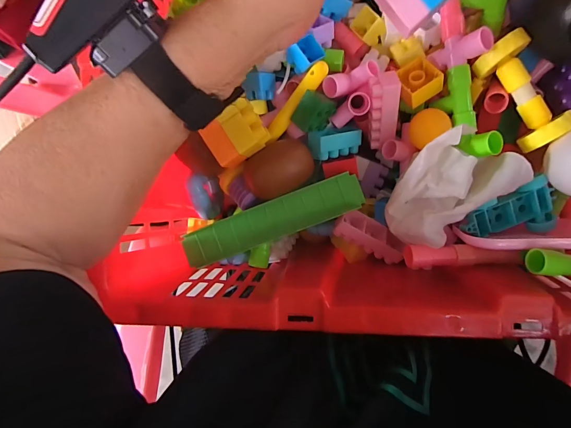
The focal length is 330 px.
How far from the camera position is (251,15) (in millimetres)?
182

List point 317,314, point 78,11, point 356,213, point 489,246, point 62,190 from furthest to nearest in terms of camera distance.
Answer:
point 356,213 > point 489,246 > point 317,314 > point 62,190 > point 78,11

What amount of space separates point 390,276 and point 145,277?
8.50 inches

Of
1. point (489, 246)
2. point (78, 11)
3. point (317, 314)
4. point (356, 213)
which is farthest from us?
point (356, 213)

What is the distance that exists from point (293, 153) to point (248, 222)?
0.076 metres

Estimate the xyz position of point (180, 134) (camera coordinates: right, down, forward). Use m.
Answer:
(-0.067, -0.051, 0.220)

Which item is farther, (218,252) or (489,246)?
(218,252)

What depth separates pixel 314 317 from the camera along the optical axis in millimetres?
237

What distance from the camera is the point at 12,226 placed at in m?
0.199

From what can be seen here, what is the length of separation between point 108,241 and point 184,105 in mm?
107

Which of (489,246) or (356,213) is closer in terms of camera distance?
(489,246)

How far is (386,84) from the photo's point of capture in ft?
0.889

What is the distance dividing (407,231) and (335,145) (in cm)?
10.2

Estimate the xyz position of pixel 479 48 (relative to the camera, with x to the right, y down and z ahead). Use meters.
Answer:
(0.155, -0.132, 0.255)

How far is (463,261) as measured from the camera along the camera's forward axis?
26.3 centimetres

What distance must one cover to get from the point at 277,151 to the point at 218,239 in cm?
10.0

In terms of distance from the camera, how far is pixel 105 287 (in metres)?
0.262

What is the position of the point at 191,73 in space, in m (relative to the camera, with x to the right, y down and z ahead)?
(-0.053, -0.080, 0.195)

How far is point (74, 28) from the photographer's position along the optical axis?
0.557 feet

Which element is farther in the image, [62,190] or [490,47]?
[490,47]

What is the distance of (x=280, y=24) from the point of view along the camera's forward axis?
7.55 inches

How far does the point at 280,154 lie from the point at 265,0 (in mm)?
140

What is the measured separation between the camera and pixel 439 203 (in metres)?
0.276
